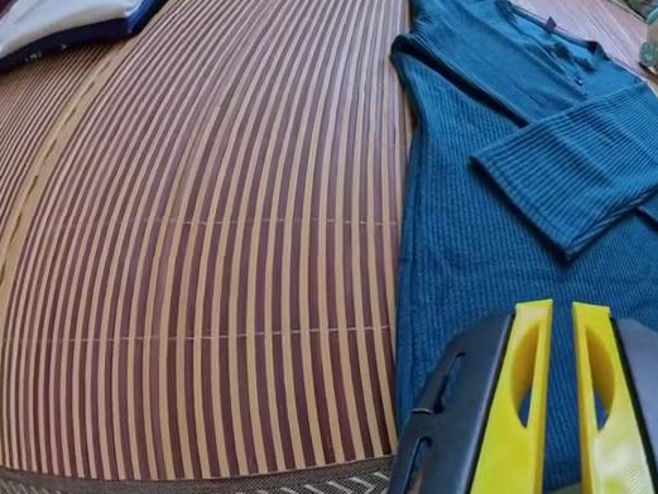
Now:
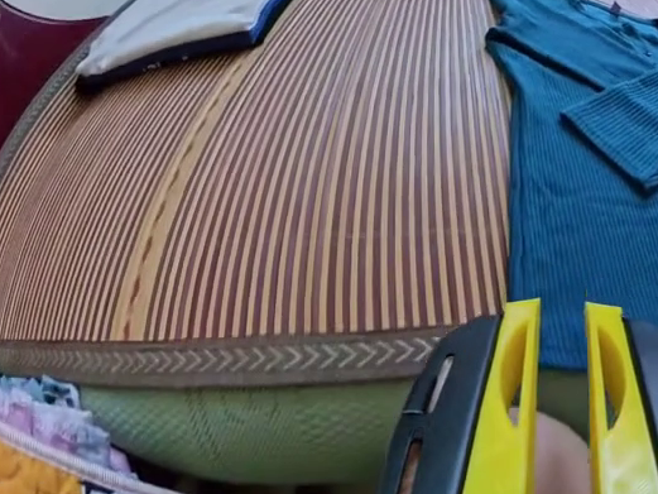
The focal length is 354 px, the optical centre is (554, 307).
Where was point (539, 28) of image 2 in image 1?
[457, 38]
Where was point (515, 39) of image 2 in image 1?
[427, 51]
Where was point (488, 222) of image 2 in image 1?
[368, 316]
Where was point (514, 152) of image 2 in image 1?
[408, 210]
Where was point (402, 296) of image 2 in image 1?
[259, 429]
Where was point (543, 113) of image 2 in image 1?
[450, 153]
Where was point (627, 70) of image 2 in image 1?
[554, 99]
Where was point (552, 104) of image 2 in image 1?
[462, 141]
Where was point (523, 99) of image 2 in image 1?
[426, 132]
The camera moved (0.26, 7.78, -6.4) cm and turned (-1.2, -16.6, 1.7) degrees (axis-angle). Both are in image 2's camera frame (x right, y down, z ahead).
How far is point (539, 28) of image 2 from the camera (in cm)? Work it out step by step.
Same point in image 1: (457, 38)
Lens distortion: too large to triangulate
Estimated depth: about 45.4 cm
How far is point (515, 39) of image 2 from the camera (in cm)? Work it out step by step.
Same point in image 1: (427, 51)
Lens distortion: too large to triangulate
Estimated depth: about 39.7 cm
